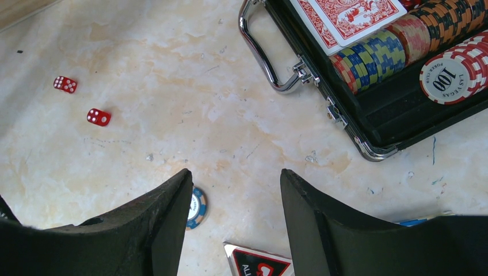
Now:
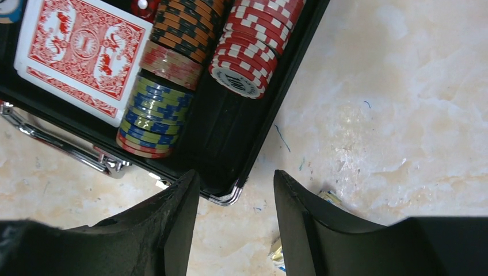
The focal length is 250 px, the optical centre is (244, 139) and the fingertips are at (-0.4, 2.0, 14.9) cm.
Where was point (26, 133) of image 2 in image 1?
[240, 25]
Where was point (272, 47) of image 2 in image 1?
out of view
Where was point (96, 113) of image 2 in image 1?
[317, 38]
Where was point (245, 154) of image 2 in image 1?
[408, 135]
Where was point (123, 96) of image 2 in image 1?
[349, 39]
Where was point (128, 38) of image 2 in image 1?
[381, 9]
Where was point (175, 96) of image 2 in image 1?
[400, 57]
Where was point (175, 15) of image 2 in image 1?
[446, 9]
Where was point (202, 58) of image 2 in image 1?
[432, 49]
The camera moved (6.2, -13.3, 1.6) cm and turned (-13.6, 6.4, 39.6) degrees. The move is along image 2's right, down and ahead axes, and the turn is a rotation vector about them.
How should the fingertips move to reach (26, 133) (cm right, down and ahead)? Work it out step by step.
In image 1: (240, 25)
Lens distortion: small
With the camera's turn undone = (240, 25) rotated by (13.6, -6.4, -39.6) degrees = (105, -10)
Parallax in y = -10 - 133 = -143 px
Pixels from centre = -10 - 139 = -149 px
Depth = (focal length × move down - pixels from centre × move ahead) / parallax = (250 × (-13.3) - (-149) × 1.6) / (-143) = (-3325 - (-238.4)) / (-143) = -3086.6 / (-143) = 21.6 cm
Right of the camera ≈ -19.2 cm
Down from the camera ≈ -0.6 cm
Offset = (right, down, depth) - fingertips = (-19.2, -0.6, 21.6) - (-0.4, 2.0, 14.9) = (-18.8, -2.6, 6.7) cm
Between the fingers? no
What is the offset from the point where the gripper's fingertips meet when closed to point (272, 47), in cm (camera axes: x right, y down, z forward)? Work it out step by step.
In image 1: out of view, so can't triangulate
Depth by eye ≈ 14.5 cm
Right of the camera = (x - centre x) × depth / focal length = (272 - 244) × 14.5 / 250 = 1.6 cm
Down from the camera = (y - centre y) × depth / focal length = (47 - 139) × 14.5 / 250 = -5.3 cm
Offset = (right, down, depth) - fingertips = (1.6, -5.3, 14.5) - (-0.4, 2.0, 14.9) = (2.0, -7.3, -0.4) cm
Between the fingers? no
